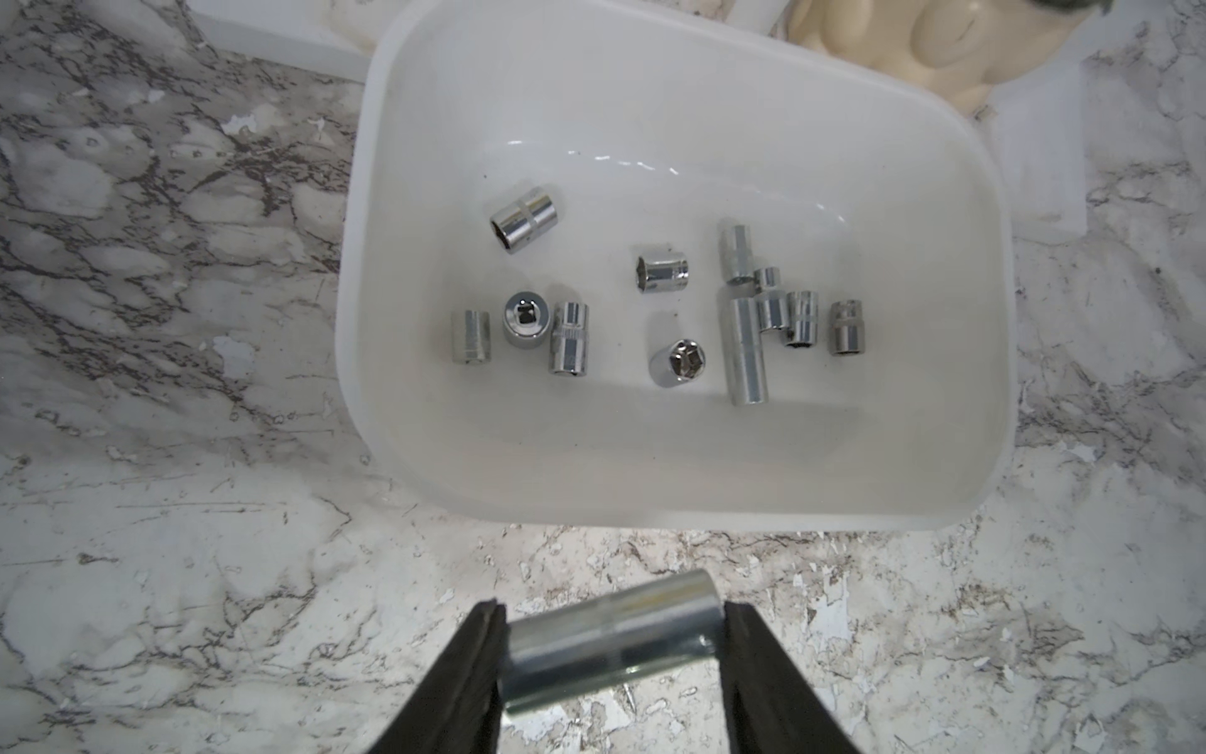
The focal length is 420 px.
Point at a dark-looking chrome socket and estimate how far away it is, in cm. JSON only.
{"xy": [525, 218], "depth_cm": 19.1}
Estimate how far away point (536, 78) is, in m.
0.160
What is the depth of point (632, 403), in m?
0.199
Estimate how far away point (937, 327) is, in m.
0.198
